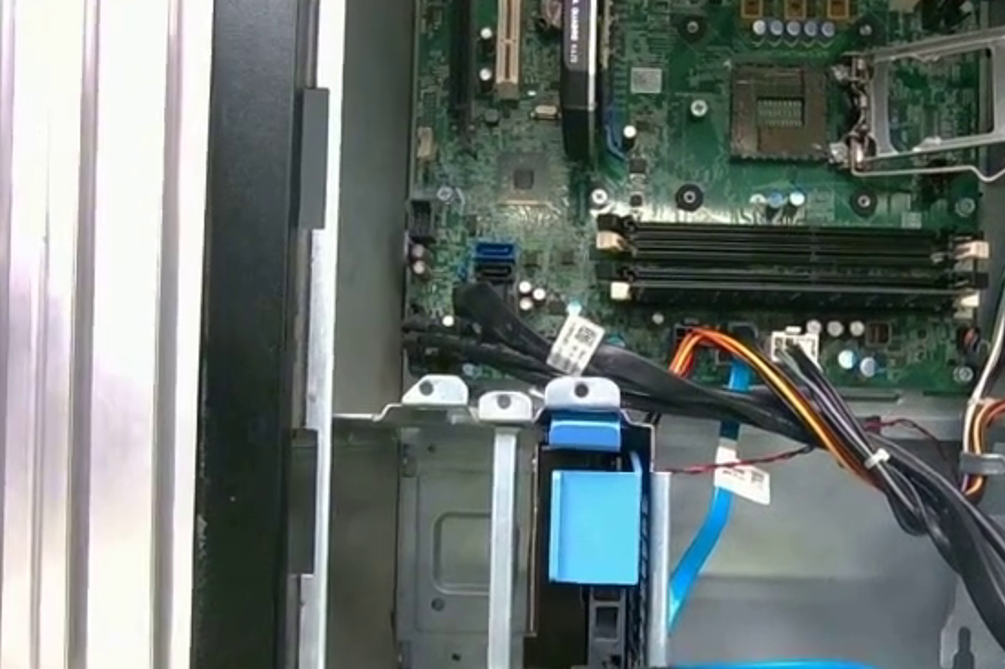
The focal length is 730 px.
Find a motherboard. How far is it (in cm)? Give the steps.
Location: (632, 148)
Edges: (412, 167), (979, 186)
Apparent size = √((979 − 412)² + (186 − 167)²) = 567 px
Actual size ≈ 24.2 cm
Depth = focal length × actual size ÷ apparent size = 730 × 24.2 ÷ 567 = 31.2 cm
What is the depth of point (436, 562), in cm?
32.3
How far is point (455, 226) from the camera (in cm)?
30.9
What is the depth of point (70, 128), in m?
0.335
